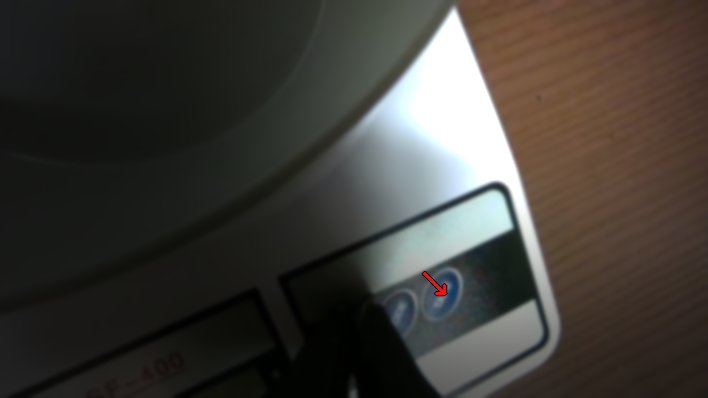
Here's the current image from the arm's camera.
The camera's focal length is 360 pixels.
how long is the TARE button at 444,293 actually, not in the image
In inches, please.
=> 0.6 in.
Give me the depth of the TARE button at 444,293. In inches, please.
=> 4.0 in.
